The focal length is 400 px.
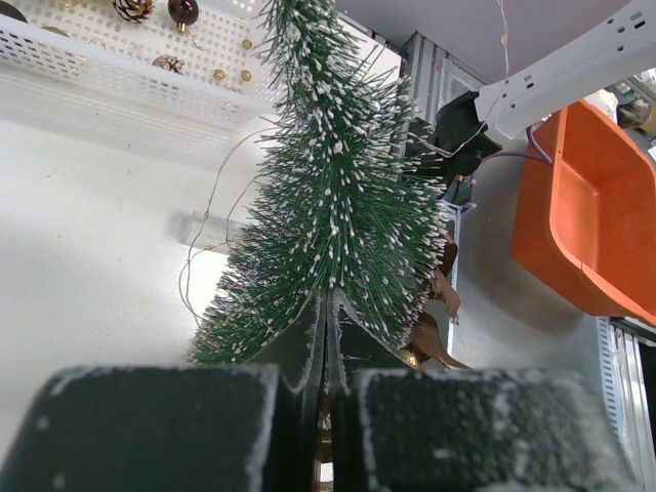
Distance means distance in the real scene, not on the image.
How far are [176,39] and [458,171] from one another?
411mm

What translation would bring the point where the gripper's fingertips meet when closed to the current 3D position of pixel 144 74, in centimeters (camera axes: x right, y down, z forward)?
(-17.2, -18.0, 21.9)

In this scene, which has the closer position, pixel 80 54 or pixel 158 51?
pixel 80 54

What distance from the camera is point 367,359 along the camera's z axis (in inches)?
3.24

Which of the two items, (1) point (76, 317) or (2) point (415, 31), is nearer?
(1) point (76, 317)

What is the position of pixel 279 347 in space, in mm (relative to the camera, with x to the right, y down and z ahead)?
(-12, 22, 90)

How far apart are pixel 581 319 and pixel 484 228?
0.836 feet

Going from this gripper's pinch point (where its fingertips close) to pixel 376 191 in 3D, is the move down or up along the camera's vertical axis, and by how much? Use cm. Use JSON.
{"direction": "up", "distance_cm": 3.7}

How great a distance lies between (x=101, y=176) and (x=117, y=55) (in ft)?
0.41

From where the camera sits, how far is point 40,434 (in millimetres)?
31

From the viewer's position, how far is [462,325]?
0.58 m

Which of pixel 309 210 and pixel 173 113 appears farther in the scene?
pixel 173 113

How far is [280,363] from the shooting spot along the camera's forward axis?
0.265 feet

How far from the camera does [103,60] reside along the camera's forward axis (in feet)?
1.16

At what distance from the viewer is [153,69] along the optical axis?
1.221 ft

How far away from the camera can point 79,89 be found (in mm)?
435

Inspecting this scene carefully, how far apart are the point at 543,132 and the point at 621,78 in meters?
0.33

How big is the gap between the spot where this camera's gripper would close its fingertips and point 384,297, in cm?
2.2

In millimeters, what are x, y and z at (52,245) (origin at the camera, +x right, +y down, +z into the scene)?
(-268, -4, 381)

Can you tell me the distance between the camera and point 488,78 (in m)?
0.81

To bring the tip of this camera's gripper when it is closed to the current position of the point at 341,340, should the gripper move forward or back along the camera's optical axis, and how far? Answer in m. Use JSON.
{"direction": "back", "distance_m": 0.056}

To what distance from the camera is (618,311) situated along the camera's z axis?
61.0 cm

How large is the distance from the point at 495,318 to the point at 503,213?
198mm

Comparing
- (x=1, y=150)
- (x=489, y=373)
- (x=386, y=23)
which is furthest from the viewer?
(x=386, y=23)

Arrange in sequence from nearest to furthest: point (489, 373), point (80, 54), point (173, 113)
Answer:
point (489, 373) → point (80, 54) → point (173, 113)

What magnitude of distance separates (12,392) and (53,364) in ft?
0.11

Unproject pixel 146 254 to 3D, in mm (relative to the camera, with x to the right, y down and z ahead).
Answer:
(-194, 6, 416)
